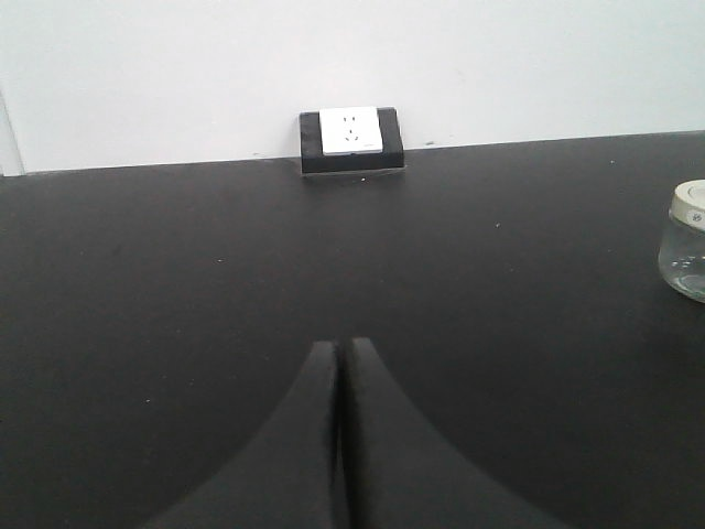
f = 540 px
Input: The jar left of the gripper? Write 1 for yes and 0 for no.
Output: 0
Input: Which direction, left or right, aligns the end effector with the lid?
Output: right
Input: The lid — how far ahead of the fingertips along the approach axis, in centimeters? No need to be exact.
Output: 30 centimetres
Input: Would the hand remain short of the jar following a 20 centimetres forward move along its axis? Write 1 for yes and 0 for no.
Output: 1
